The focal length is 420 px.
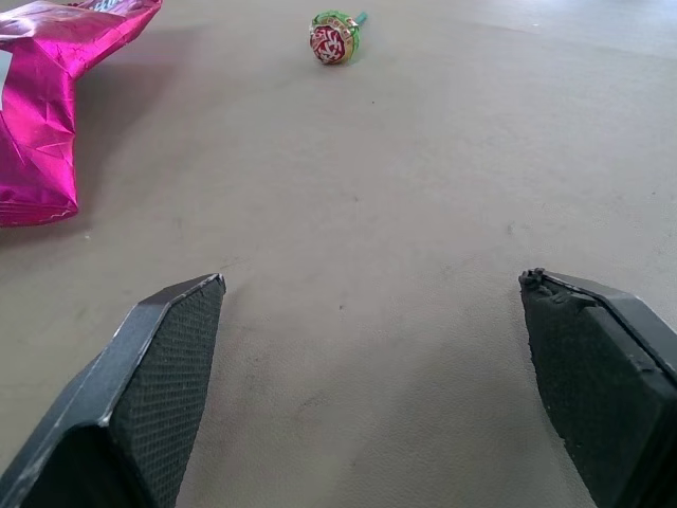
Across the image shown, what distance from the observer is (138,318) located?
0.07m

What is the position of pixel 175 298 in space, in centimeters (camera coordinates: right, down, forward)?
(-2.9, 0.8, 7.5)

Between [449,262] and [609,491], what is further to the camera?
[449,262]

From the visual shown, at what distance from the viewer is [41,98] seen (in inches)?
5.58

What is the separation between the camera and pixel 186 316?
7.7 centimetres

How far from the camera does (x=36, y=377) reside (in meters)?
0.10

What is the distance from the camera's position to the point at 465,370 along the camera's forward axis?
0.321ft

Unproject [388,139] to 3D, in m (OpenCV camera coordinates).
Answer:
(0.021, -0.044, 0.161)

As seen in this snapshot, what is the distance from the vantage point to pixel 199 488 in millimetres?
86

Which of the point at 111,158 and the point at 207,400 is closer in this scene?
the point at 207,400

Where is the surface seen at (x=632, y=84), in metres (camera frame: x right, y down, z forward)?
(0.129, -0.073, 0.178)

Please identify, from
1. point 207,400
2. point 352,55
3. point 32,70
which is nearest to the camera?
point 207,400

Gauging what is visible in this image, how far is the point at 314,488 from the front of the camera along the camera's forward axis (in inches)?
3.33

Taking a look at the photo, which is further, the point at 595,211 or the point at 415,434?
the point at 595,211

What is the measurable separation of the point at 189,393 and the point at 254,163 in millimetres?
99

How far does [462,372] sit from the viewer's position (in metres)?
0.10

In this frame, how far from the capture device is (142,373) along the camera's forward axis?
0.06 metres

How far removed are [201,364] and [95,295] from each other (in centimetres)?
5.7

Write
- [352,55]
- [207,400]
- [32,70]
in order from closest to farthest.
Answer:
[207,400], [32,70], [352,55]

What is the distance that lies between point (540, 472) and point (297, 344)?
2.32 inches

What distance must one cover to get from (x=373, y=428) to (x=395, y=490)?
13 millimetres

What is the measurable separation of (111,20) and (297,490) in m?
0.19

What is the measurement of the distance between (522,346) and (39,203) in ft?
0.49
